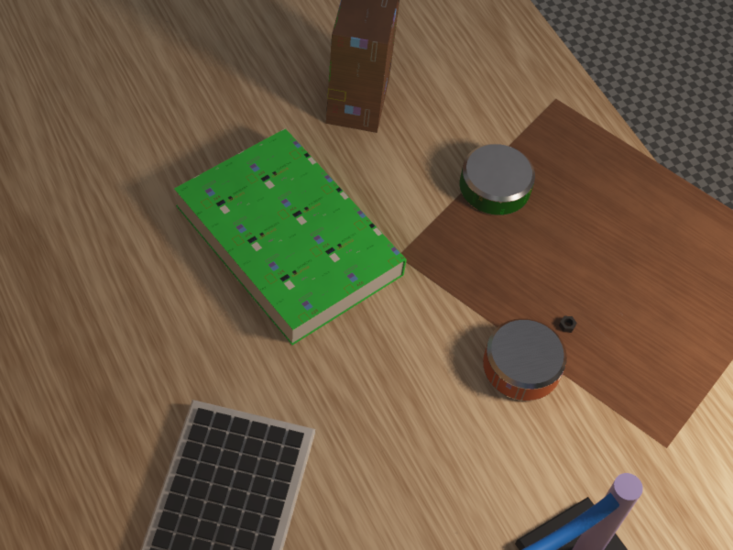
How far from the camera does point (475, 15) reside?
157.1 cm

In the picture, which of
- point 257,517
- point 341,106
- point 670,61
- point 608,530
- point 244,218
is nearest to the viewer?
point 608,530

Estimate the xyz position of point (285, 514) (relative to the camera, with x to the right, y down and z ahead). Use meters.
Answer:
(-0.079, 0.233, 1.162)

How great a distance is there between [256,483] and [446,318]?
28.7 centimetres

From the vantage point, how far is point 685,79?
278.0 centimetres

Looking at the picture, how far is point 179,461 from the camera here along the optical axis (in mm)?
1184

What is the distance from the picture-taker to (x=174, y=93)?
146.1 cm

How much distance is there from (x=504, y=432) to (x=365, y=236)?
0.866ft

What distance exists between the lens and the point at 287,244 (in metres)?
1.312

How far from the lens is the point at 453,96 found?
4.892 feet

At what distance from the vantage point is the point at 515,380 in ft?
4.060

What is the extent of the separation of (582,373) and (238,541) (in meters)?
0.411

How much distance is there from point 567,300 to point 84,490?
21.98 inches

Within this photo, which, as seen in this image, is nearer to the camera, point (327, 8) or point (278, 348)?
point (278, 348)

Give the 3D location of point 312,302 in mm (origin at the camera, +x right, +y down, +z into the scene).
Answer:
(-57, 29, 1274)

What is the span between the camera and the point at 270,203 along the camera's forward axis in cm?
134.0

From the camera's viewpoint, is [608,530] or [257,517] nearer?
[608,530]
